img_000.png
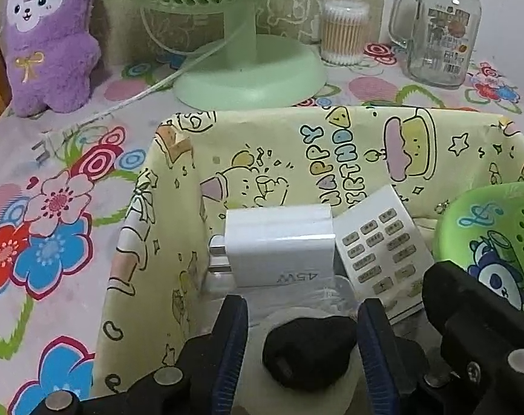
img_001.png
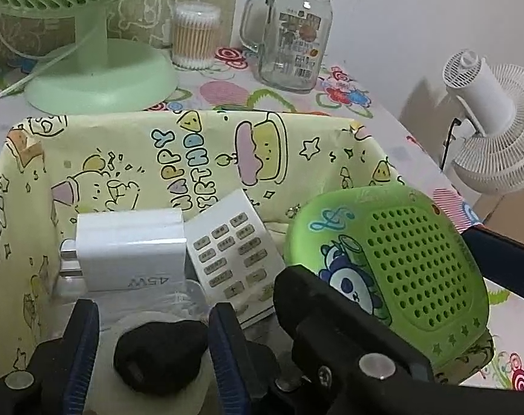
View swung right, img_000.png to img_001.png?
yes
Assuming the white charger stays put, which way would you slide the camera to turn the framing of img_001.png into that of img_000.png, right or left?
left
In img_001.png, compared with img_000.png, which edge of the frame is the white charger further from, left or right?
right
